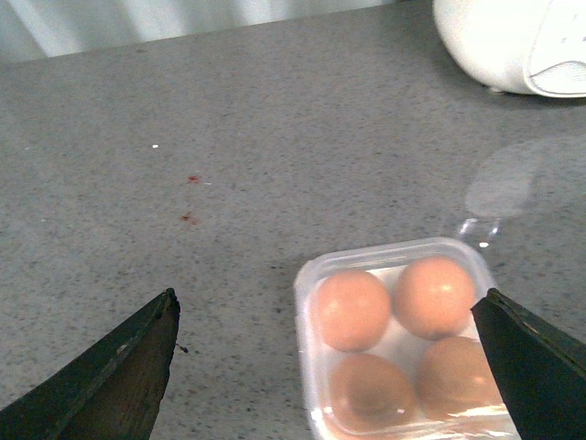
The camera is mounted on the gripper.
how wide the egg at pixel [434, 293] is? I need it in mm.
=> 39 mm
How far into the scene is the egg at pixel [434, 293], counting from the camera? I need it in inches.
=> 7.0 in
